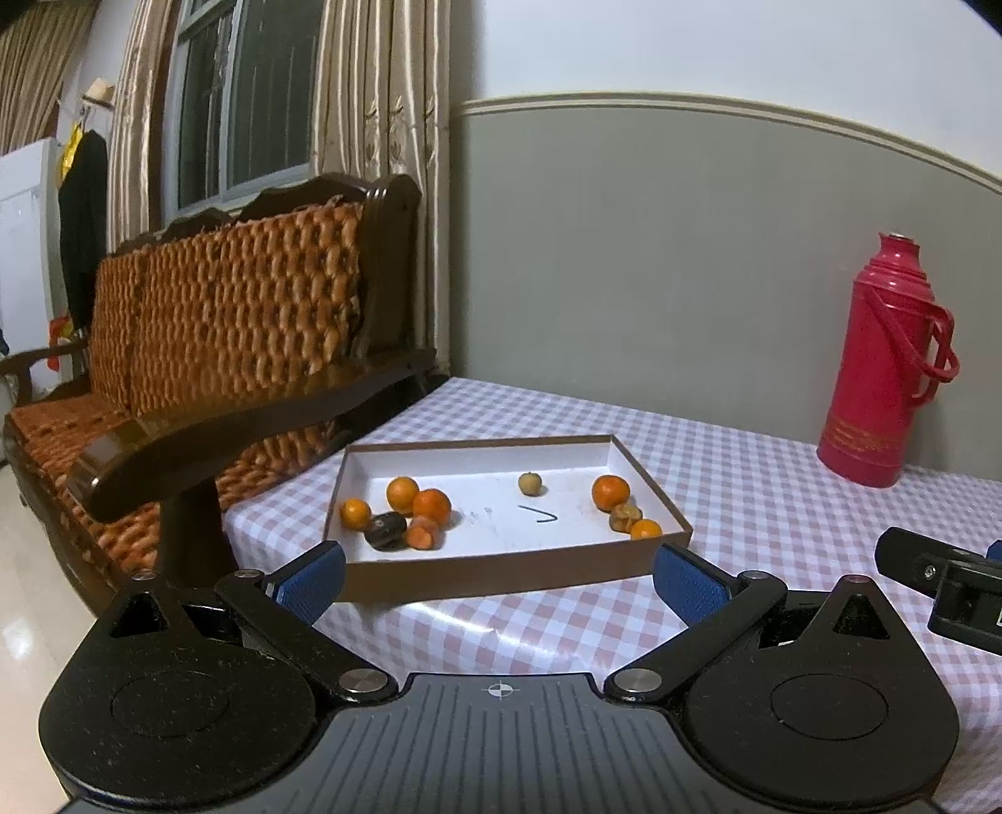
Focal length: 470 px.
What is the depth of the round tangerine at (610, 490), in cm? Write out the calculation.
True size ≈ 4.1 cm
Endpoints: (593, 500), (626, 481)
Size in the image = √((626 − 593)² + (500 − 481)²) = 38 px
Depth = focal length × true size / size in the image = 470 × 4.1 / 38 = 50.7 cm
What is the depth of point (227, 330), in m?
0.911
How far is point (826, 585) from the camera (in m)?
0.371
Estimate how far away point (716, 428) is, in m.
0.731
